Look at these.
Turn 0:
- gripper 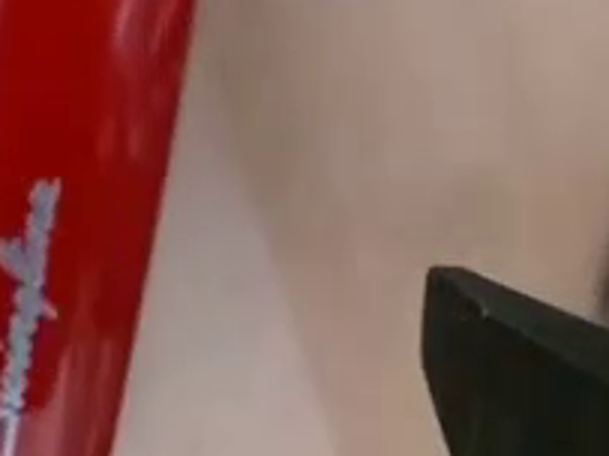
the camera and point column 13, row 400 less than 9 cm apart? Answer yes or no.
no

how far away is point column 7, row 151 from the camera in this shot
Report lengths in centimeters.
10.7 cm

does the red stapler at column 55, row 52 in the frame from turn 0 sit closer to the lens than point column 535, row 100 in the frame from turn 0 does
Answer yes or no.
yes

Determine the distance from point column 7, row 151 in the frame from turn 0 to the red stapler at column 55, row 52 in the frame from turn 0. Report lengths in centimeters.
1.3 cm

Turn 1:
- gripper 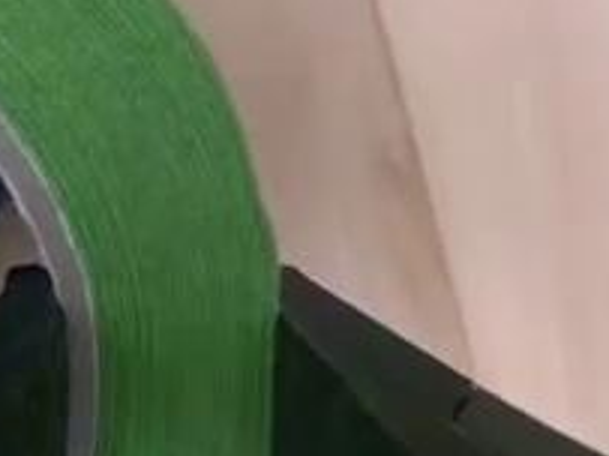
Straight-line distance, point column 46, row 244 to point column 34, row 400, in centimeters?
1.9 cm

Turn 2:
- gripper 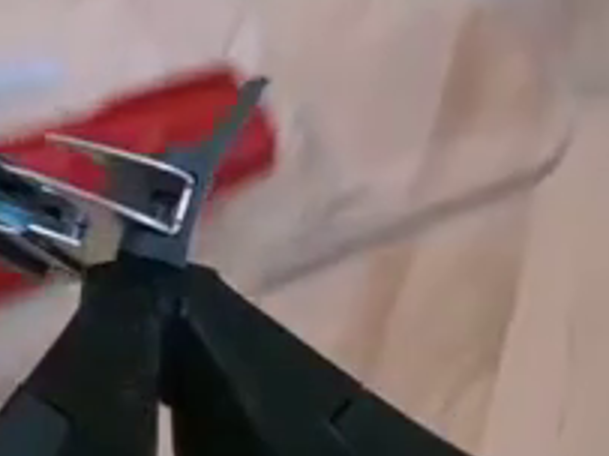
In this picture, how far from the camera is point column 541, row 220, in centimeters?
41.5 cm

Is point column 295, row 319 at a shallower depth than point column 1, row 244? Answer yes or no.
no

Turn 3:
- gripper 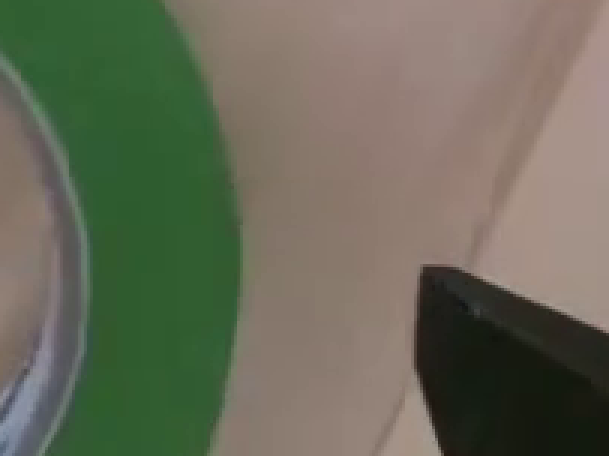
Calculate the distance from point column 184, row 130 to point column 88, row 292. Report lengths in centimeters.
2.2 cm

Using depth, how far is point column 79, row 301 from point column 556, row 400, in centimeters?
5.3 cm

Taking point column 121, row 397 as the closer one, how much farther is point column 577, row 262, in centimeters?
4.4 cm

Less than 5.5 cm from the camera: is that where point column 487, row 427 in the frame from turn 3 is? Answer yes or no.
no

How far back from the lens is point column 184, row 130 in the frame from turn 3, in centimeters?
11.2 cm

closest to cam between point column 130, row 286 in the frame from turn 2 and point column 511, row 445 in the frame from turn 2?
point column 130, row 286 in the frame from turn 2

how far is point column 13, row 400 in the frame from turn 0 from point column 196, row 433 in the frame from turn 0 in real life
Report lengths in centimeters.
8.1 cm

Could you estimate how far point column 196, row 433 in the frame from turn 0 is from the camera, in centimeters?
19.2 cm

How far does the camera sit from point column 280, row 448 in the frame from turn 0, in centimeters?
19.9 cm

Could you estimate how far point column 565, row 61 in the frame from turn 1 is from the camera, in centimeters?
15.9 cm

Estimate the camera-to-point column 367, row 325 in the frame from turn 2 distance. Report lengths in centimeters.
36.6 cm

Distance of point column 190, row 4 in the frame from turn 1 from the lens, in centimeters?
14.5 cm

